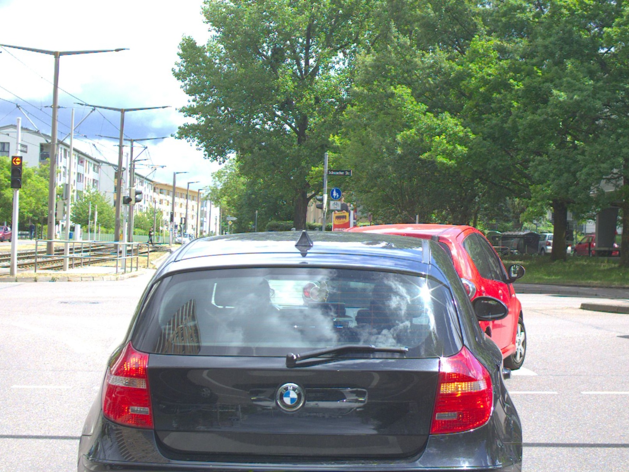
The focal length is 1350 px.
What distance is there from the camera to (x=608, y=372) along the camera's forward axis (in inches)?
539

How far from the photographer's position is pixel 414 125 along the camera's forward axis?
2014 inches

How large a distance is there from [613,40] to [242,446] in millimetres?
39860

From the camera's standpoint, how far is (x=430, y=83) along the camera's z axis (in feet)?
173

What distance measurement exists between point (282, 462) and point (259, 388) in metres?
0.27

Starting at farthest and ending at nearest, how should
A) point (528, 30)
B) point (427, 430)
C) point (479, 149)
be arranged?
point (528, 30), point (479, 149), point (427, 430)

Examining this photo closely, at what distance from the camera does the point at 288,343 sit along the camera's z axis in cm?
526

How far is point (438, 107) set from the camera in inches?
1773

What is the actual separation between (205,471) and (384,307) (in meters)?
1.62

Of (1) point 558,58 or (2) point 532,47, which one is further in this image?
(2) point 532,47

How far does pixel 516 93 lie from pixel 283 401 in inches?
1584

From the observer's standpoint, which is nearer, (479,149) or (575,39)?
(575,39)

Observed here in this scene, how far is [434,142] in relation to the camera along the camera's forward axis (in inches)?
1795

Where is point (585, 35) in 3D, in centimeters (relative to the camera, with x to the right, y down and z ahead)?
(771, -567, 3848)

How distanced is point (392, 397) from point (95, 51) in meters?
59.9

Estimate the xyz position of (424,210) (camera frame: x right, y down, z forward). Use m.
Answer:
(4.17, -0.95, 50.95)

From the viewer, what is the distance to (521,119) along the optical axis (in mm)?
42796

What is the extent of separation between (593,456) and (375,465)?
435 centimetres

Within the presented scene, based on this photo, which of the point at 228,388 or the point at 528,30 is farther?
the point at 528,30

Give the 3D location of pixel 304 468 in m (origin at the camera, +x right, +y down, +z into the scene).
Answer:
(-0.04, 0.80, 4.65)

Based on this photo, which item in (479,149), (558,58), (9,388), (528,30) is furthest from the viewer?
(528,30)

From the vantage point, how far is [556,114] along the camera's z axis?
38.6m

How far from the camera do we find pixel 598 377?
1304 centimetres
